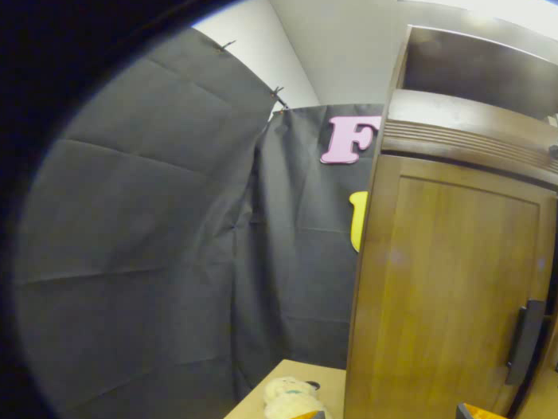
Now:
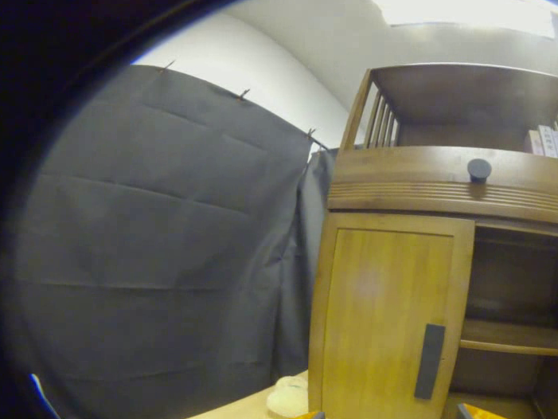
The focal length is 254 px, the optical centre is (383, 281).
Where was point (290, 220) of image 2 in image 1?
[245, 182]
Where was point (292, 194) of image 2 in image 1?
[249, 154]
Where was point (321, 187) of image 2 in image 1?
[285, 148]
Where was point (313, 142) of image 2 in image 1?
[277, 101]
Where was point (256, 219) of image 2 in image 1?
[208, 174]
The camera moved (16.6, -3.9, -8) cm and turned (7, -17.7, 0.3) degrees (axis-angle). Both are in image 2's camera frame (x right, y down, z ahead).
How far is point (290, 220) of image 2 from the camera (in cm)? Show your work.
Match in image 1: (245, 182)
Lens distortion: too large to triangulate
Depth by eye ≈ 120.3 cm
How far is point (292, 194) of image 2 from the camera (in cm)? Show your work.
Match in image 1: (249, 154)
Lens distortion: too large to triangulate
Depth by eye ≈ 119.3 cm
